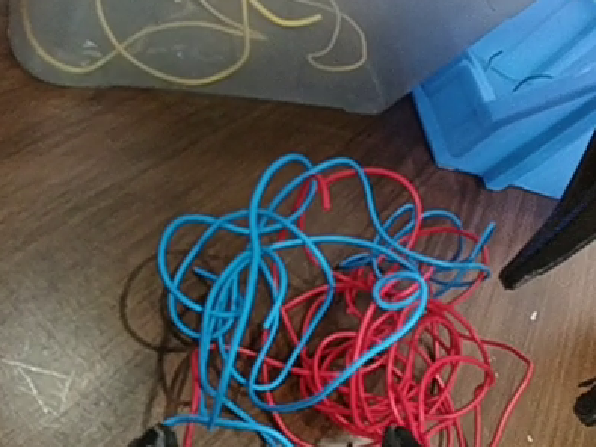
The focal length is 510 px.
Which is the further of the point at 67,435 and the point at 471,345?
the point at 471,345

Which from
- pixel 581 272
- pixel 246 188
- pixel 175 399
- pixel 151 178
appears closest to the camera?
pixel 175 399

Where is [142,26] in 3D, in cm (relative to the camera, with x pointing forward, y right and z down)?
(15.6, -5.2, -6.6)

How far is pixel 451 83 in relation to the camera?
0.839 ft

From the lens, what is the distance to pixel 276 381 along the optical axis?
0.161 meters

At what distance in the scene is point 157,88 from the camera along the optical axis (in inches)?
7.86

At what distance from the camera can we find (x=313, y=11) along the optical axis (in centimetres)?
17.1

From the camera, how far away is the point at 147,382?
0.147 m

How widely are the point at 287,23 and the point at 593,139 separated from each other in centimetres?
12.0

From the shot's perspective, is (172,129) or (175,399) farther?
(172,129)

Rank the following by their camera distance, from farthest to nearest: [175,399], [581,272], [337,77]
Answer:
[581,272] > [337,77] > [175,399]

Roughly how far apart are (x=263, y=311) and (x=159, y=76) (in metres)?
0.098

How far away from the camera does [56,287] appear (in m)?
0.143

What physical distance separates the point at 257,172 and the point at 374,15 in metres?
0.080

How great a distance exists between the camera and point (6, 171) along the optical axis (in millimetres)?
148

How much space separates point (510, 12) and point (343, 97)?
0.297ft

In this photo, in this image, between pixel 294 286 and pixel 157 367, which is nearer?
pixel 157 367

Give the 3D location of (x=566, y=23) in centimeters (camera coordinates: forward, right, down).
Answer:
(36.5, 22.9, -16.4)

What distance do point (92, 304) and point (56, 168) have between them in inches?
1.94

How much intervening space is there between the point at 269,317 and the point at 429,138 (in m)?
0.162

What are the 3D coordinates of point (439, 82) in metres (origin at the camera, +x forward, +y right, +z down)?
(0.265, 0.079, -0.077)

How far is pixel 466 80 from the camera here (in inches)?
9.70

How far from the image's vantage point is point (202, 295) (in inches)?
6.72
